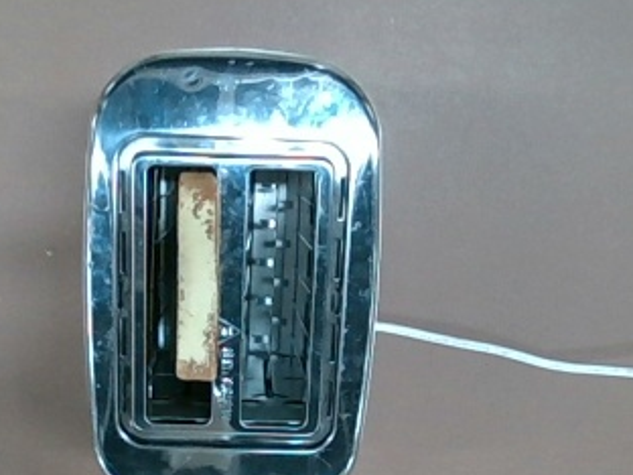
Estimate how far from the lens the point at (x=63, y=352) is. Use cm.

Roughly 58.4 cm.

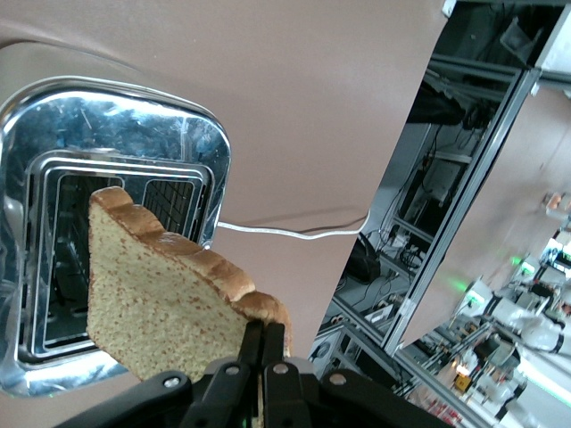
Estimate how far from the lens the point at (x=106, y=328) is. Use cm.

Roughly 19.7 cm.

